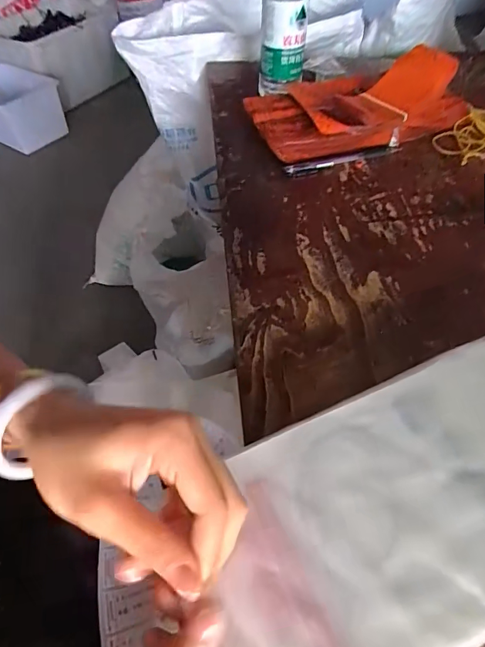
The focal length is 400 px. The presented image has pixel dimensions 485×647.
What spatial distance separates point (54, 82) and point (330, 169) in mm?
2230

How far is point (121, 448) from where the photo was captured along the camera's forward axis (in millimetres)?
193

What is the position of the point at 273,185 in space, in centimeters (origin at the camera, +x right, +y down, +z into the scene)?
(3.7, -16.0, 46.2)

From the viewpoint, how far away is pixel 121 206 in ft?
3.934

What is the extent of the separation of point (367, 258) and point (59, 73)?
2357 mm

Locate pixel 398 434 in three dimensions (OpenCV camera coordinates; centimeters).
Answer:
(10.2, 7.2, 25.9)

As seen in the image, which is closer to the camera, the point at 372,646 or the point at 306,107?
the point at 372,646

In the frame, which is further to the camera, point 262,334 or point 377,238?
point 377,238

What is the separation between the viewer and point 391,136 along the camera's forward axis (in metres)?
0.505

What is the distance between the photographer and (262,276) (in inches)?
14.85

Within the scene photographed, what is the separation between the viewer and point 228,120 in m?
0.563

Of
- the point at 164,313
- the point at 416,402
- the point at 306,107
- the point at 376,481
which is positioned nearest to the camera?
the point at 376,481

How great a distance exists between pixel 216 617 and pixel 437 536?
0.423 feet

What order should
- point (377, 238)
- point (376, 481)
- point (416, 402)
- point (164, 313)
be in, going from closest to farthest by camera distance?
point (376, 481) → point (416, 402) → point (377, 238) → point (164, 313)

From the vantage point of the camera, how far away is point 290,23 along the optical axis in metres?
0.509

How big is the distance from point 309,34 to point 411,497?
0.783 m

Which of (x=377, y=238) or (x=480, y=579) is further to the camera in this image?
(x=377, y=238)

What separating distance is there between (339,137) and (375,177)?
2.64 inches

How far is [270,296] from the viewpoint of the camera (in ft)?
1.184

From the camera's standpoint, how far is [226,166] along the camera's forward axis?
47.7 cm

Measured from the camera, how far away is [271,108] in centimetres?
52.4

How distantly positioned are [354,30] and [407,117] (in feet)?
1.229

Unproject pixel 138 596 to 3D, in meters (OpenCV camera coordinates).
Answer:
(-0.094, 0.246, 0.358)
